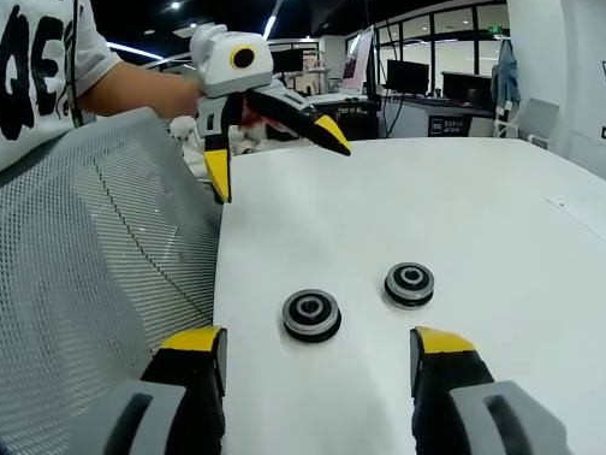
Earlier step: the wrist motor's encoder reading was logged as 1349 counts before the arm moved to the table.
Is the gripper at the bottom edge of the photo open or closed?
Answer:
Open, holding nothing
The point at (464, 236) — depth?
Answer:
27.1 centimetres
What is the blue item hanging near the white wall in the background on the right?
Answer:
A piece of clothing
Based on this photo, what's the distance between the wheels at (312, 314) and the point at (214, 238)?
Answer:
20.1 centimetres
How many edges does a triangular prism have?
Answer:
Nine edges
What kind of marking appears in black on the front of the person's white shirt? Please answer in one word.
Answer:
Letters
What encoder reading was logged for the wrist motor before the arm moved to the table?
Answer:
The logged encoder reading was 1349 counts.
